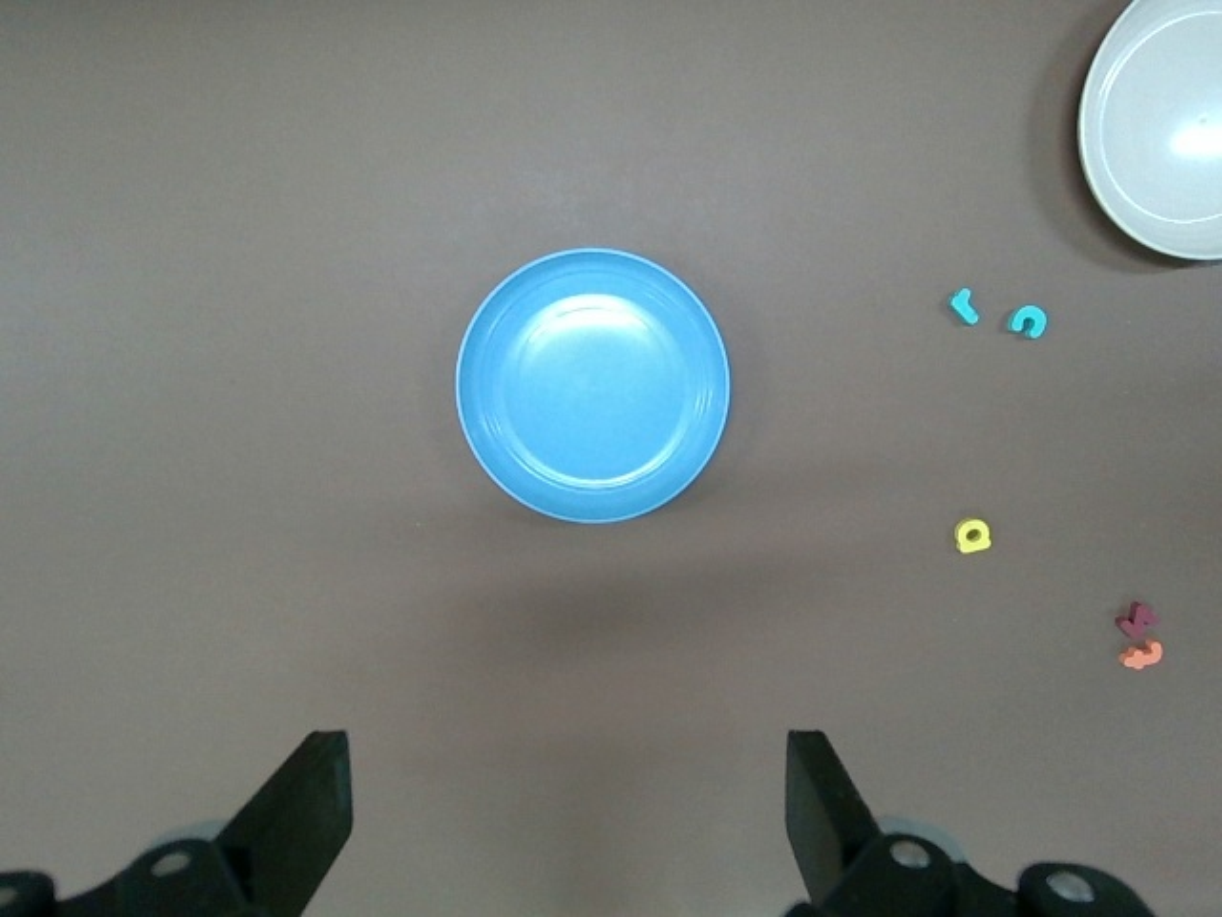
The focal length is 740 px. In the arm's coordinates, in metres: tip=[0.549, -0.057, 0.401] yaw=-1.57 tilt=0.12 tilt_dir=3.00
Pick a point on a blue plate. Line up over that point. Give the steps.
Blue plate: pixel (594, 384)
Spot straight below the gripper: (611, 442)
Offset right in the picture ≈ -0.011 m
Offset up in the picture ≈ 0.043 m
Picture right, in the arm's axes = (cos(yaw), sin(yaw)) = (cos(-1.57), sin(-1.57)) = (0.001, -1.000)
Picture up, in the arm's axes = (-sin(yaw), cos(yaw)) = (1.000, 0.001)
Move = offset right * picture right + offset up * picture up = -0.011 * (0.001, -1.000) + 0.043 * (1.000, 0.001) = (0.043, 0.011) m
New position = tip + move = (0.549, -0.057) + (0.043, 0.011) = (0.592, -0.046) m
Length of the move = sqrt(0.043^2 + 0.011^2) = 0.044 m
Lined up to begin with (within 0.02 m)? 0.044 >= 0.02, so no
